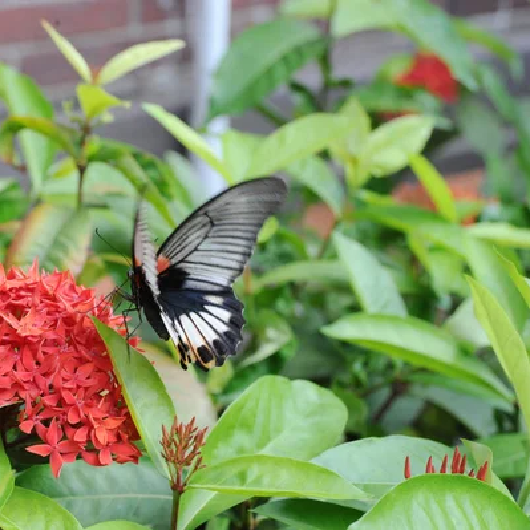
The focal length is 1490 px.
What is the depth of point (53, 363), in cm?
57.2
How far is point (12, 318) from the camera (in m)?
0.578
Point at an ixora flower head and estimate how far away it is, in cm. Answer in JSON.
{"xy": [3, 361], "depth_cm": 56.8}
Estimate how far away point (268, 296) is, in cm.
84.9
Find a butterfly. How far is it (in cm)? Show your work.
Location: (202, 271)
Endpoints: (181, 365), (246, 181)
Apparent size = sqrt((246 - 181)^2 + (365 - 181)^2) = 195 px
Physical size ≈ 8.4 cm
Depth = focal length * physical size / apparent size = 1490 * 8.4 / 195 = 64.2 cm
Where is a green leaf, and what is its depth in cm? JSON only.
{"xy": [510, 360], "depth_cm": 59.4}
